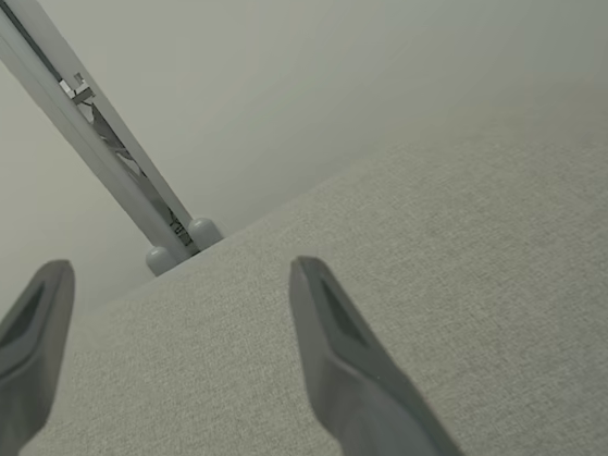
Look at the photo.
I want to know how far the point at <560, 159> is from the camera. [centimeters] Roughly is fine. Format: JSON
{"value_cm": 37}
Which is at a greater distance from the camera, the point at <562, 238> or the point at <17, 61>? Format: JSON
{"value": "point at <17, 61>"}
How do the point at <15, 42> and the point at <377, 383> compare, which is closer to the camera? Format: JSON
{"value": "point at <377, 383>"}
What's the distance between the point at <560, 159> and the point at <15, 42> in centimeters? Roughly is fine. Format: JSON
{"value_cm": 56}
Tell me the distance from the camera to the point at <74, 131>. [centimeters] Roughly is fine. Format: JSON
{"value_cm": 64}
